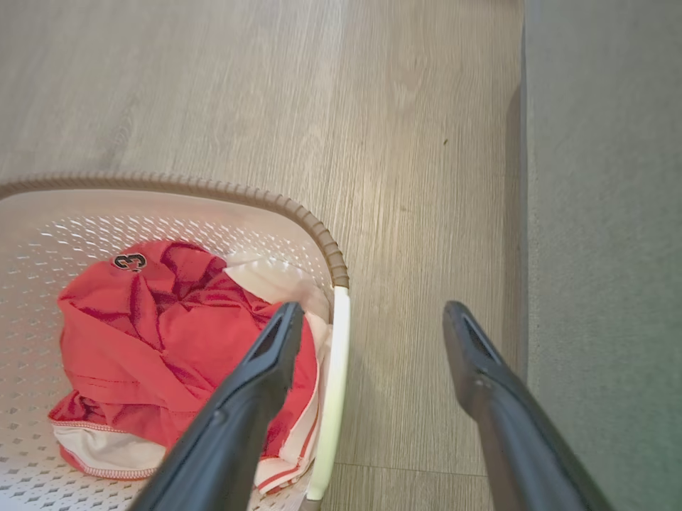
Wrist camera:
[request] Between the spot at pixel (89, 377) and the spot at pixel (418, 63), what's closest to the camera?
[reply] The spot at pixel (89, 377).
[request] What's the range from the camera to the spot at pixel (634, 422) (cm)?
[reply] Approx. 13.1 cm.
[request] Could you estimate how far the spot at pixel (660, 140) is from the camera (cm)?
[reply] Approx. 13.1 cm.
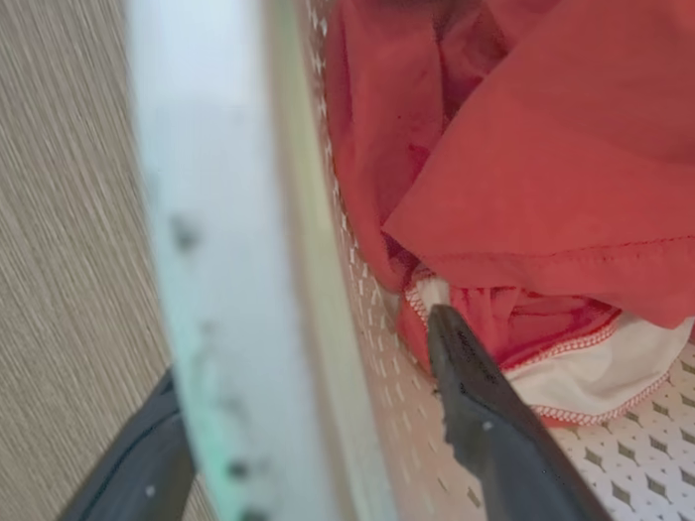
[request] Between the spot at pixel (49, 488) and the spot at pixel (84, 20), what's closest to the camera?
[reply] The spot at pixel (84, 20).
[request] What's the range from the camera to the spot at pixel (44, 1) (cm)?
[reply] Approx. 17.2 cm.
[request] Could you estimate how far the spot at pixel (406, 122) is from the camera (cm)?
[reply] Approx. 14.0 cm.
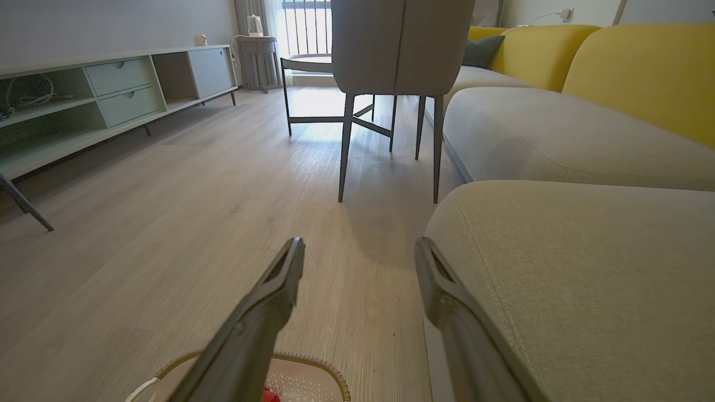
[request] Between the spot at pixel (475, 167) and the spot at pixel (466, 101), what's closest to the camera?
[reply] The spot at pixel (475, 167).
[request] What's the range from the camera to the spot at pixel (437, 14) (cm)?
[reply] Approx. 75.2 cm.
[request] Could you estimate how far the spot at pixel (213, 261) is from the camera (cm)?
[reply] Approx. 83.0 cm.
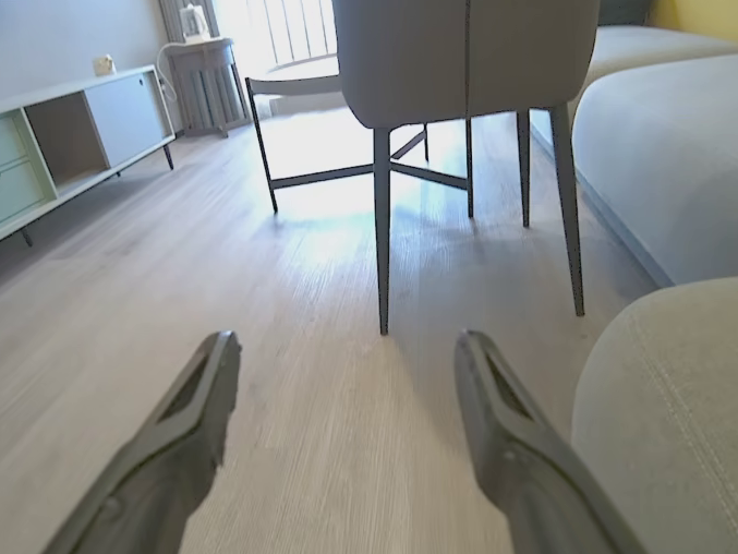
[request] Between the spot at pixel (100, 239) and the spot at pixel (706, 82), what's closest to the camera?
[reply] The spot at pixel (706, 82).
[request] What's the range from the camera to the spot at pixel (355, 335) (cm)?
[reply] Approx. 112.5 cm.
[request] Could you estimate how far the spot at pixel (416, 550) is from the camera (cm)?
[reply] Approx. 66.6 cm.
